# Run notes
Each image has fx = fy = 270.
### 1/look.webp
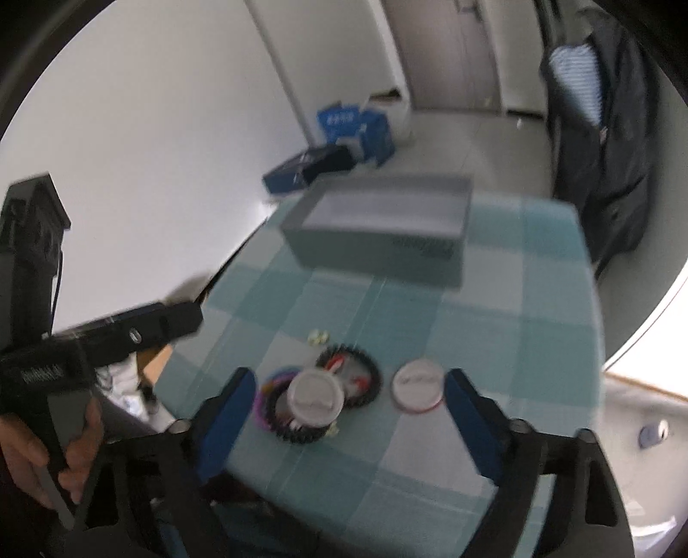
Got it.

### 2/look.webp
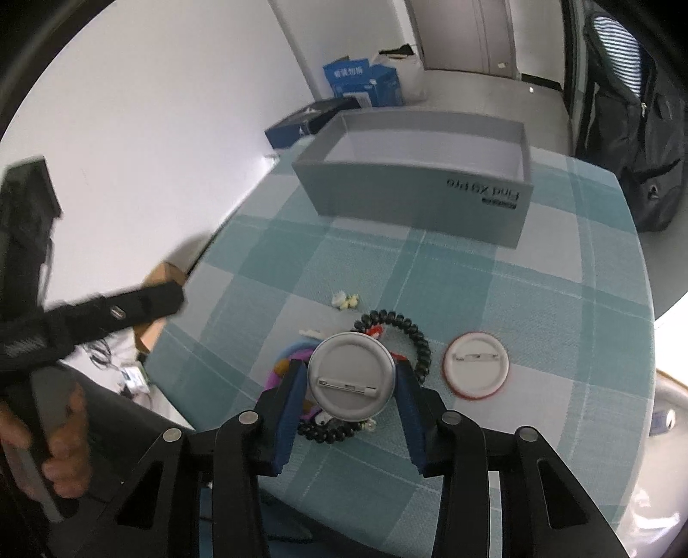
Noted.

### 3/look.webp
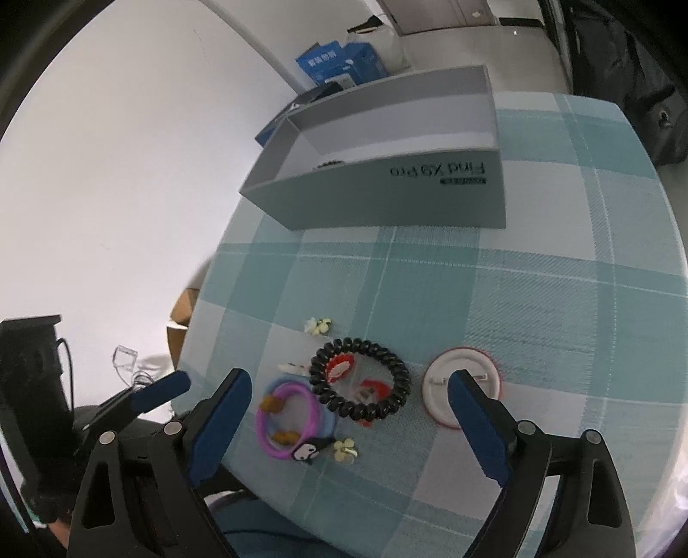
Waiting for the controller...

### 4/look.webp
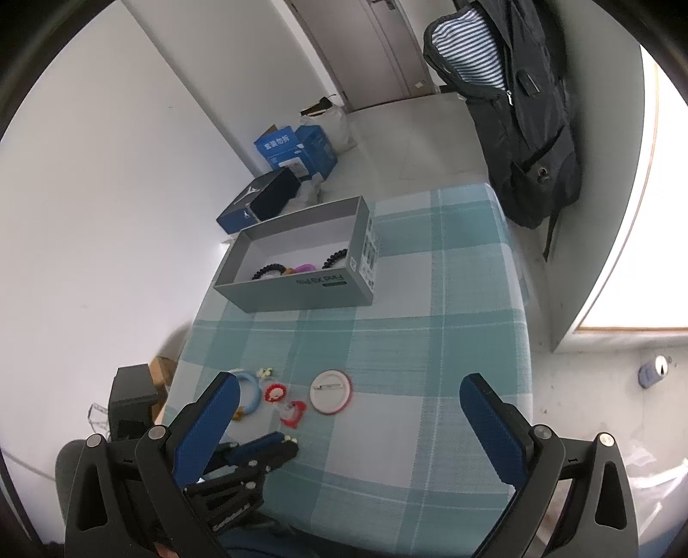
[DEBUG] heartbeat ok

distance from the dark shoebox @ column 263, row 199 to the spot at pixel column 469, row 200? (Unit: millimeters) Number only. 936
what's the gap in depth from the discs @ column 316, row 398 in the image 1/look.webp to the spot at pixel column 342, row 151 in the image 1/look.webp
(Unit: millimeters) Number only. 879
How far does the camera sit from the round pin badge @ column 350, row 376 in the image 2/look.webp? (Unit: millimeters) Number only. 117
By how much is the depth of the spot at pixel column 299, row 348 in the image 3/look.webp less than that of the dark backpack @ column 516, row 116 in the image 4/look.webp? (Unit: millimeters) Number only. 71
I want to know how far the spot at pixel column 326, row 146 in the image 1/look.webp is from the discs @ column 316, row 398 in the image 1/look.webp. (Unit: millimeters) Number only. 1248
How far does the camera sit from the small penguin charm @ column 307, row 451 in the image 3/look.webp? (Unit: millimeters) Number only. 132
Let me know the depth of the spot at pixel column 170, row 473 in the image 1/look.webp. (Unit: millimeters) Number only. 44
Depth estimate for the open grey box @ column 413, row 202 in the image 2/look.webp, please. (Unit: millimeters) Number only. 181
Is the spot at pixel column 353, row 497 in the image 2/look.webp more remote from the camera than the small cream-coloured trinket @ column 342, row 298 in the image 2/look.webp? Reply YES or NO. NO.
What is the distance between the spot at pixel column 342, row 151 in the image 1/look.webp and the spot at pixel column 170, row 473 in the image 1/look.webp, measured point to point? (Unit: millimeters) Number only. 1233
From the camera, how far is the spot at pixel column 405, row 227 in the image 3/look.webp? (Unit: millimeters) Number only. 173
